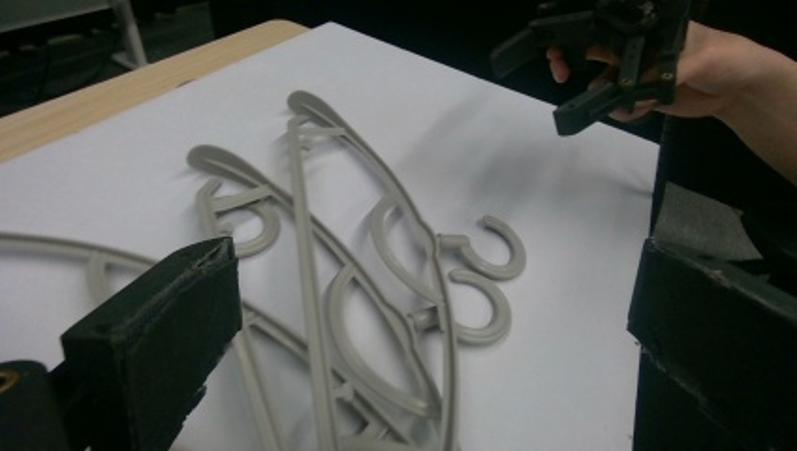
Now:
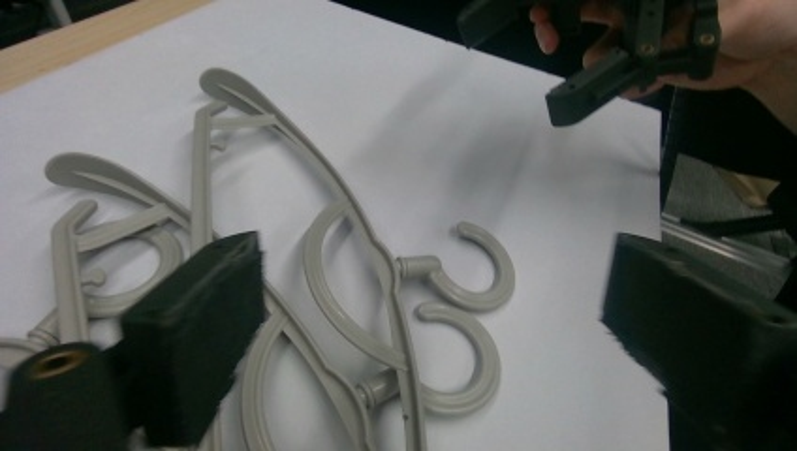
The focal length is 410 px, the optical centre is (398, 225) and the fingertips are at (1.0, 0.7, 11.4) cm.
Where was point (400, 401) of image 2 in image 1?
[439, 326]
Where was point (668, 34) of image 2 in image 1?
[646, 72]
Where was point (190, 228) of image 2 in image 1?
[291, 201]
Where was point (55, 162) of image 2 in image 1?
[194, 151]
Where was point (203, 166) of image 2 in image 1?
[297, 160]
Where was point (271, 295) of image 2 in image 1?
[345, 252]
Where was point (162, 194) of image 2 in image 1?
[266, 178]
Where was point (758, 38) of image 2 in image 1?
[718, 78]
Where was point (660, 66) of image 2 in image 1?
[636, 94]
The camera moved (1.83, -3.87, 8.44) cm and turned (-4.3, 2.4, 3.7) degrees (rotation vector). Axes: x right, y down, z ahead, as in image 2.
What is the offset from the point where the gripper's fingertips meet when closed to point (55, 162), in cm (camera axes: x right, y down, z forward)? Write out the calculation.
In image 1: (194, 151)
Lens distortion: small
With the camera's turn undone = (194, 151) rotated by (4.3, -2.4, -3.7) degrees = (163, 131)
Parallax in x = 163 - 55 = 108 px
Pixels from centre = 163 - 398 = -235 px
Depth = (focal length * move right - pixels from centre * move ahead) / parallax = (410 * 1.83 - (-235) * 8.44) / 108 = (750.3 - (-1983.4)) / 108 = 2733.7 / 108 = 25.3 cm
Right of the camera ≈ -21.5 cm
Down from the camera ≈ -4.0 cm
From the fingertips = (right, down, depth) - fingertips = (-21.5, -4.0, 25.3) - (1.0, 0.7, 11.4) = (-22.5, -4.7, 13.9) cm
Between the fingers? no
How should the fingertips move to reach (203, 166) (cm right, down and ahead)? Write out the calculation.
In image 1: (297, 160)
Lens distortion: small
With the camera's turn undone = (297, 160) rotated by (4.3, -2.4, -3.7) degrees = (272, 135)
Parallax in x = 272 - 203 = 69 px
Pixels from centre = 272 - 398 = -126 px
Depth = (focal length * move right - pixels from centre * move ahead) / parallax = (410 * 1.83 - (-126) * 8.44) / 69 = (750.3 - (-1063.44)) / 69 = 1813.74 / 69 = 26.3 cm
Right of the camera = (x - centre x) * depth / focal length = (203 - 398) * 26.3 / 410 = -12.5 cm
Down from the camera = (y - centre y) * depth / focal length = (166 - 225) * 26.3 / 410 = -3.8 cm
From the fingertips = (right, down, depth) - fingertips = (-12.5, -3.8, 26.3) - (1.0, 0.7, 11.4) = (-13.5, -4.5, 14.9) cm
Between the fingers? no
